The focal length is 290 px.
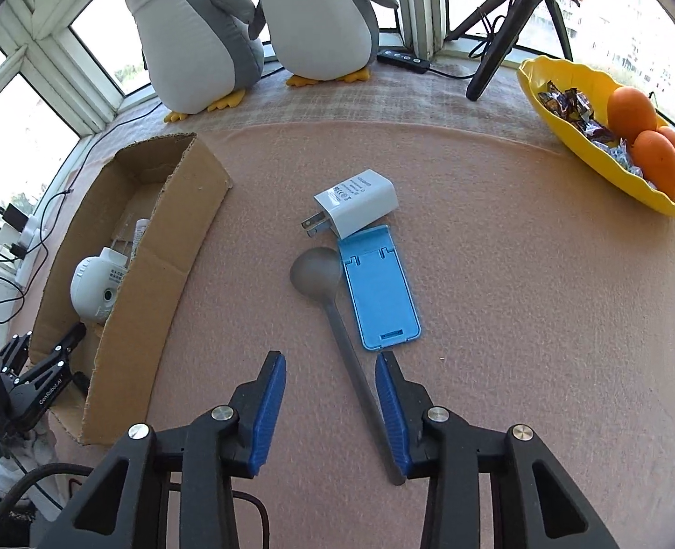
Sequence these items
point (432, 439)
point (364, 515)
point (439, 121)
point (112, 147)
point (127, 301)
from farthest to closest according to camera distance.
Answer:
point (112, 147), point (439, 121), point (127, 301), point (364, 515), point (432, 439)

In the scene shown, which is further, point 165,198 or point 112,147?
point 112,147

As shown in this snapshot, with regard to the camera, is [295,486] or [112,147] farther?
[112,147]

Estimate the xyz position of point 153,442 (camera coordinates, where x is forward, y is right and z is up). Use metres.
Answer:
(0.059, -0.052, -0.047)

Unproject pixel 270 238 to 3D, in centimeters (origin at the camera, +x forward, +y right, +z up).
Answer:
(21.5, -5.1, 2.8)

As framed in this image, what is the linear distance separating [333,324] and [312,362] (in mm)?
27

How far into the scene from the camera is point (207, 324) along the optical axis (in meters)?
0.20

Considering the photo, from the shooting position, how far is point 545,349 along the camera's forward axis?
0.14 metres

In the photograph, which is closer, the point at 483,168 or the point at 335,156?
the point at 483,168

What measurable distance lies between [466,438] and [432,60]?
0.40 metres

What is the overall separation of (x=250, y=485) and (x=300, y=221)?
0.19 metres

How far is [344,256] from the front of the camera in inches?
7.64

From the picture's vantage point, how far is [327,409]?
16.0cm

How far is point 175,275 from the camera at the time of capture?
0.650 feet

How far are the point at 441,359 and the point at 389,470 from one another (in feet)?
0.24

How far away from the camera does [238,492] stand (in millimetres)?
144

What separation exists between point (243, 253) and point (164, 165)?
151mm

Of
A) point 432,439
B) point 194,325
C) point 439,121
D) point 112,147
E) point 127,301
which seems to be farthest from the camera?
point 112,147

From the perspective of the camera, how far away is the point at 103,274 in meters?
0.18

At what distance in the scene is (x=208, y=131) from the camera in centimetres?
30.5

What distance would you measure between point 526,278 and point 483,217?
0.174 feet

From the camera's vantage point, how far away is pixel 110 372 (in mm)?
141

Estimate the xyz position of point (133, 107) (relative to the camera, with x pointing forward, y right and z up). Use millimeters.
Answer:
(450, -455, 385)
